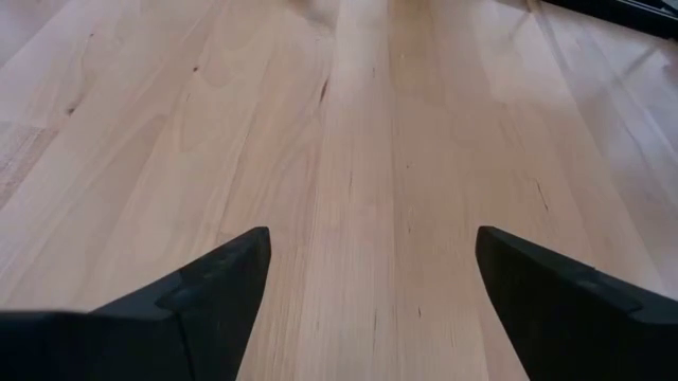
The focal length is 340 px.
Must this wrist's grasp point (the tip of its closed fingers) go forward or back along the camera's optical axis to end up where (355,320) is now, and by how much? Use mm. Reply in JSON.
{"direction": "forward", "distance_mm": 57}

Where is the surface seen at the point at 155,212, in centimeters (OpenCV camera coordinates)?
(-9.2, 1.1, 17.2)

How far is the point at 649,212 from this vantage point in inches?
10.33

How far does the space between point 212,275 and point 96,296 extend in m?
0.11

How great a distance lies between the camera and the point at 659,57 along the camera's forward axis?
437mm

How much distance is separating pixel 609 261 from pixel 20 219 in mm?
333

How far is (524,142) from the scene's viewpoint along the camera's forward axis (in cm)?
27.3

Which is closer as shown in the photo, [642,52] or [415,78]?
[415,78]

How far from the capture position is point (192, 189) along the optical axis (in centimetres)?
18.3

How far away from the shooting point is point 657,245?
0.24 metres

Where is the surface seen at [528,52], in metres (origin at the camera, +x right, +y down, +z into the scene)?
(0.199, -0.146, 0.360)

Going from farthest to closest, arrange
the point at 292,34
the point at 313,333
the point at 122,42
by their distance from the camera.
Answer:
the point at 292,34
the point at 122,42
the point at 313,333

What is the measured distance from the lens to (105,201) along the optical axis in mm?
169

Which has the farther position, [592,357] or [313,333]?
[313,333]

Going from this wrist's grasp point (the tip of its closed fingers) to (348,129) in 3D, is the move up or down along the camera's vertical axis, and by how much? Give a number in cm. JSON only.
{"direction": "up", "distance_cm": 6.0}

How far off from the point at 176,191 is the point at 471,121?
0.716 ft

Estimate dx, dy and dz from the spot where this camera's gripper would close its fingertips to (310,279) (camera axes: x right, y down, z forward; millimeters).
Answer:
(-24, 26, 62)

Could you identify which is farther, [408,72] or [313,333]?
[408,72]

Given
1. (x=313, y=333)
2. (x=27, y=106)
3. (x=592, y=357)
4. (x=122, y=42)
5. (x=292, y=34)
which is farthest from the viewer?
(x=292, y=34)

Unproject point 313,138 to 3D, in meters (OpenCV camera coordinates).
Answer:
(-0.017, -0.034, 0.223)

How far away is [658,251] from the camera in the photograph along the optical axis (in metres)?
0.24

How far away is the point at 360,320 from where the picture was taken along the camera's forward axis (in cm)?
16.6

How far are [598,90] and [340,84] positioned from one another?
28.0 centimetres

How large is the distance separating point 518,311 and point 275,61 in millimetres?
230

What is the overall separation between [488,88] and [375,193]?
0.17 meters

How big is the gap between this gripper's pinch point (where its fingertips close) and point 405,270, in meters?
0.09

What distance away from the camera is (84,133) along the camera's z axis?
0.609 feet
